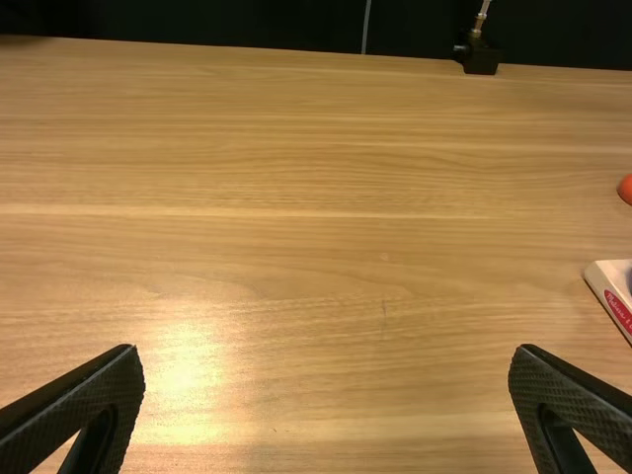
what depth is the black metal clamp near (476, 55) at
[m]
About 0.529 m.
